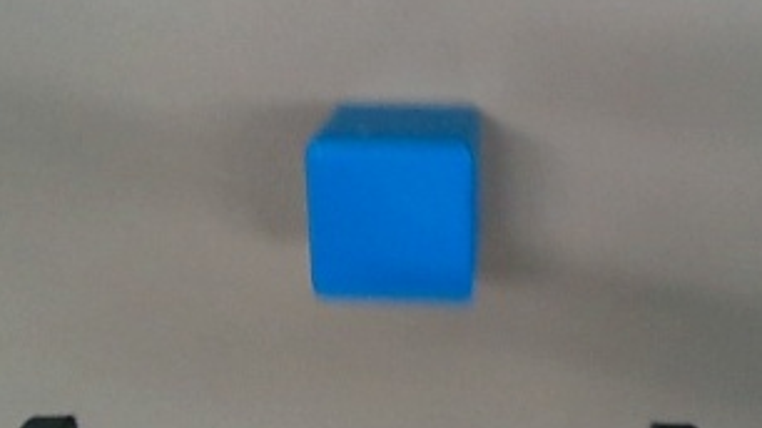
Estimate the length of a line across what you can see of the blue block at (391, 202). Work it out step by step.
Physical size ≈ 4.9 cm
Opposite edges: (308, 200), (480, 205)
Size in pixels = sqrt((480 - 308)^2 + (205 - 200)^2) = 172 px
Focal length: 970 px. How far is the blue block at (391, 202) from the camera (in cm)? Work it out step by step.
Distance from the camera = focal length * physical size / size in pixels = 970 * 4.9 / 172 = 27.6 cm
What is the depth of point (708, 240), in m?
0.33
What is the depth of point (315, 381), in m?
0.36
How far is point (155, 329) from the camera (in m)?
0.36
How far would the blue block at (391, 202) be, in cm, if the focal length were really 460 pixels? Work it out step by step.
Distance from the camera = focal length * physical size / size in pixels = 460 * 4.9 / 172 = 13.1 cm
